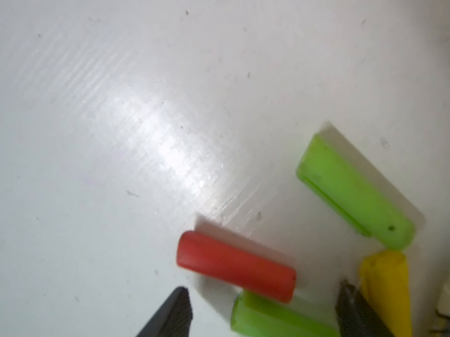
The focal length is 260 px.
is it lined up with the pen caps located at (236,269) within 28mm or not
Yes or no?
yes
